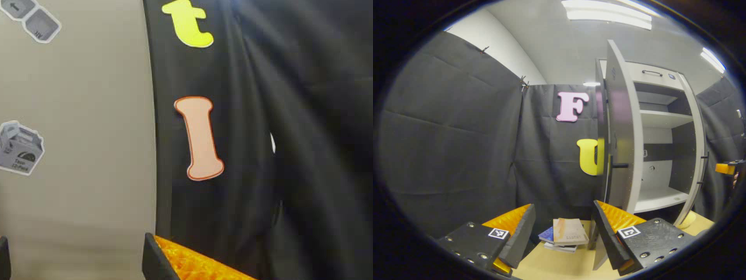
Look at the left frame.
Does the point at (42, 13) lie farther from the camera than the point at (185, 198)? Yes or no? No
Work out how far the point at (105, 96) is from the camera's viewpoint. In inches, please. I'd estimate 10.8 inches.
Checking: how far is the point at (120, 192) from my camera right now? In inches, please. 11.4 inches from the camera.
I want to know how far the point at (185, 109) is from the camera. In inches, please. Maybe 35.9 inches.
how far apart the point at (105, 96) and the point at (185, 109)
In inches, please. ~25.4 inches
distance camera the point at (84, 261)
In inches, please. 10.9 inches, roughly.
